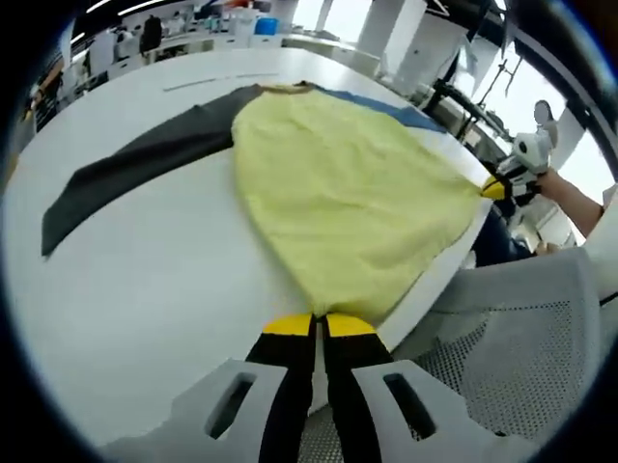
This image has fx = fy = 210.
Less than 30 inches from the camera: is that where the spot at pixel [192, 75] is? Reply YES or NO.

YES

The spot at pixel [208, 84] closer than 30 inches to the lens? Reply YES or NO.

YES

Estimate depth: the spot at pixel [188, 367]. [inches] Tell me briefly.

3.6 inches.

